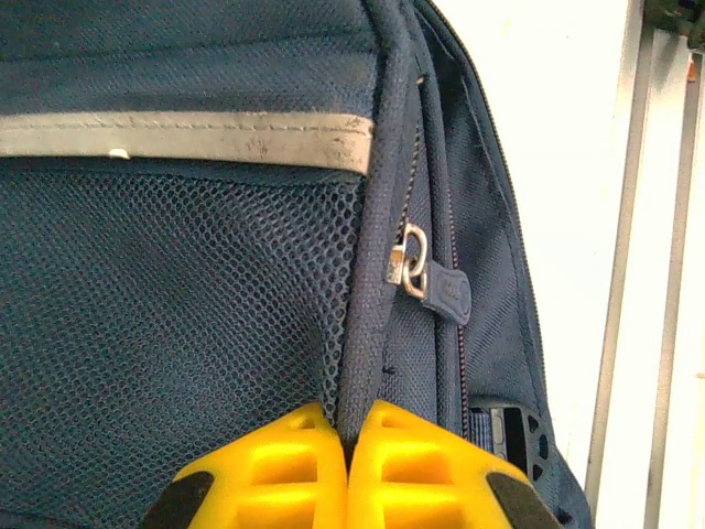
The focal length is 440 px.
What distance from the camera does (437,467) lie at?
7.0 cm

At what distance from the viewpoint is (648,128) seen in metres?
0.233

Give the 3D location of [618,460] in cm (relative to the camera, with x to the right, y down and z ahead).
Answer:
(12.7, 8.9, 19.9)

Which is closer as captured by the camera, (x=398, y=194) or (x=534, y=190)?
(x=398, y=194)

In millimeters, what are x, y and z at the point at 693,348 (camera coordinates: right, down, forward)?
(173, 40, 213)

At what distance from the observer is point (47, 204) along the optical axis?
0.107 metres

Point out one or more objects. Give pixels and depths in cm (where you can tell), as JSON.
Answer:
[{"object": "mesh pocket", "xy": [166, 320]}, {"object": "rail", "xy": [661, 277], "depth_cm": 21.9}]

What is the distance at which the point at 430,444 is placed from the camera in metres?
0.072

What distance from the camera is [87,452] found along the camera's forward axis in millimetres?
106

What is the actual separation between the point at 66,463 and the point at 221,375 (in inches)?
2.01

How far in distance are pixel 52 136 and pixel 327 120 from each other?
69 millimetres

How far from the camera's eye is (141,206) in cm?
10.0

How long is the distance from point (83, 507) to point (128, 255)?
6.5 centimetres

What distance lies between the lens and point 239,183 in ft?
0.310

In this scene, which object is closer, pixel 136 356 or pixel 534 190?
pixel 136 356

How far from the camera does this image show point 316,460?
0.069 metres

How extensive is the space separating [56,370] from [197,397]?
4.1 centimetres

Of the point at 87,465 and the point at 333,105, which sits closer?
the point at 333,105
